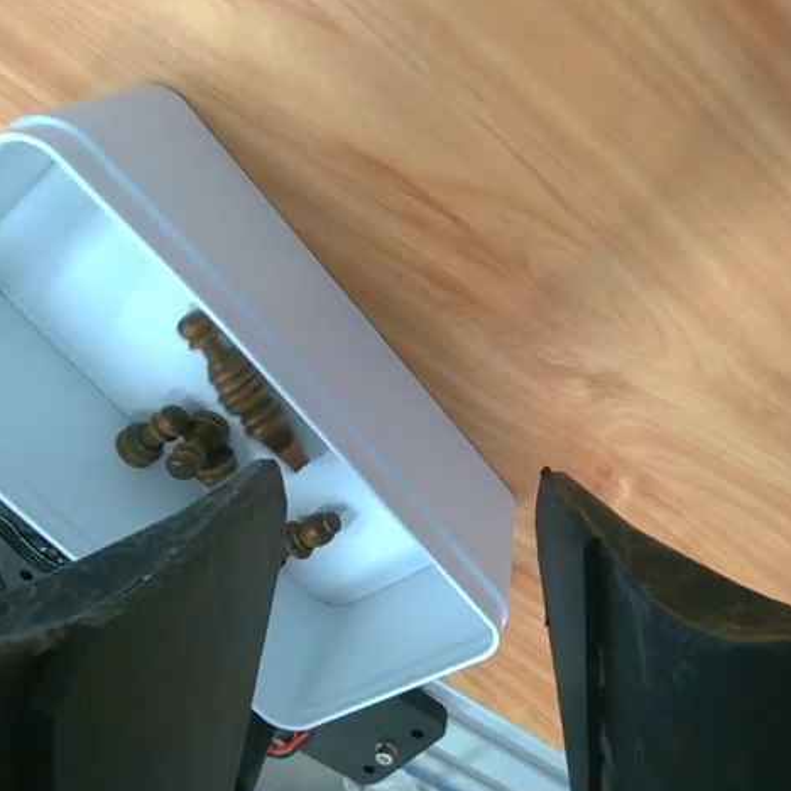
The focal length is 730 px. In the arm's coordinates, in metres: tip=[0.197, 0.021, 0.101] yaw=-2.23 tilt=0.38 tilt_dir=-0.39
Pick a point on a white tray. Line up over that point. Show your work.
White tray: at (56, 369)
Spot straight below the gripper: (450, 308)
Offset right in the image ≈ -0.136 m
Offset up in the image ≈ -0.024 m
Image right, in the arm's axes = (cos(yaw), sin(yaw)) = (cos(-2.23), sin(-2.23)) = (-0.612, -0.790)
Image up, in the arm's axes = (-sin(yaw), cos(yaw)) = (0.790, -0.612)
Move = offset right × image right + offset up × image up = -0.136 × (-0.612, -0.790) + (-0.024) × (0.790, -0.612) = (0.064, 0.122) m
Target = tip + move = (0.197, 0.021) + (0.064, 0.122) = (0.261, 0.143) m
Distance to move = √(0.064² + 0.122²) = 0.138 m
Lined up already (within 0.02 m)? 0.138 ≥ 0.02, so no
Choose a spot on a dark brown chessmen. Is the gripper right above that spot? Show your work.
Dark brown chessmen: at (240, 386)
Spot straight below the gripper: (450, 308)
Offset right in the image ≈ -0.068 m
Offset up in the image ≈ -0.025 m
Image right, in the arm's axes = (cos(yaw), sin(yaw)) = (cos(-2.23), sin(-2.23)) = (-0.612, -0.790)
Image up, in the arm's axes = (-sin(yaw), cos(yaw)) = (0.790, -0.612)
Move = offset right × image right + offset up × image up = -0.068 × (-0.612, -0.790) + (-0.025) × (0.790, -0.612) = (0.022, 0.069) m
Target = tip + move = (0.197, 0.021) + (0.022, 0.069) = (0.219, 0.090) m
Distance to move = √(0.022² + 0.069²) = 0.072 m
Lined up (within 0.02 m)? 0.072 ≥ 0.02, so no
